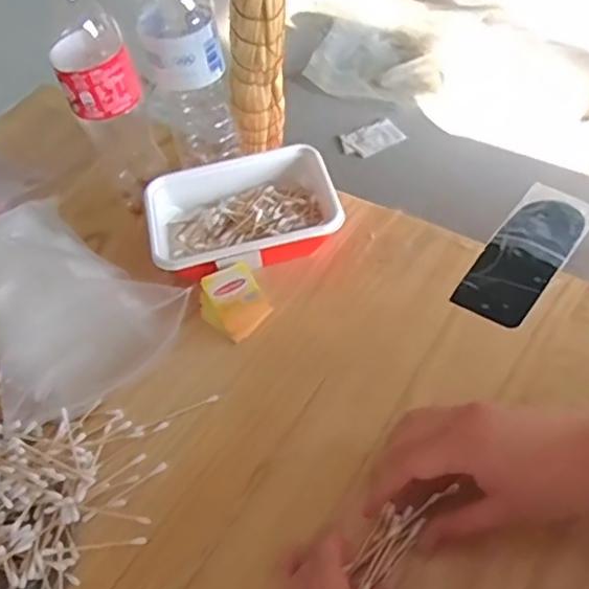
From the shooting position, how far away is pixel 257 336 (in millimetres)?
524

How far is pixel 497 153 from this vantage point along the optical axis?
1404 millimetres

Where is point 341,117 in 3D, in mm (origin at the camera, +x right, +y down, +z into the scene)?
(104, -388, 1458)

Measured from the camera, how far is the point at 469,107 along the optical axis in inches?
57.51

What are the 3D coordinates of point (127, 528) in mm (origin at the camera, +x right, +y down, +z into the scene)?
(-121, 169, 435)

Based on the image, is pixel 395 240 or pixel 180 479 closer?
pixel 180 479

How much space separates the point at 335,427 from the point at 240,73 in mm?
312

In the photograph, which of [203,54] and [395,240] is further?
[395,240]

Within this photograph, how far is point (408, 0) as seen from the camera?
167.6 cm

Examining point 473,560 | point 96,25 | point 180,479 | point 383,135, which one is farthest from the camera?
point 383,135

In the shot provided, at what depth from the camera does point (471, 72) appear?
1.493 meters

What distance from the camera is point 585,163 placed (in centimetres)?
134.9

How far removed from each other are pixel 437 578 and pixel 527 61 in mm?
1378

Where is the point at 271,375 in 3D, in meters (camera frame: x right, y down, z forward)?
(-0.019, 0.066, 0.502)

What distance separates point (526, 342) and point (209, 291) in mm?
261

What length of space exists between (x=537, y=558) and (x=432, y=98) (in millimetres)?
1240

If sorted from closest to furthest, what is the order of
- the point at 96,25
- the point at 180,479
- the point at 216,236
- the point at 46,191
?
1. the point at 180,479
2. the point at 96,25
3. the point at 216,236
4. the point at 46,191

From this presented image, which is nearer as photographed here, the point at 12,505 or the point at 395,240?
the point at 12,505

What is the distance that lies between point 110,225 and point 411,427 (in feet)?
1.257

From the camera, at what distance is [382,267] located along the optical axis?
21.97 inches

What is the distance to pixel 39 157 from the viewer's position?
0.667m

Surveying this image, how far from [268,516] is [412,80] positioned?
1.264 metres

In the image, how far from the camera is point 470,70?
149.8cm
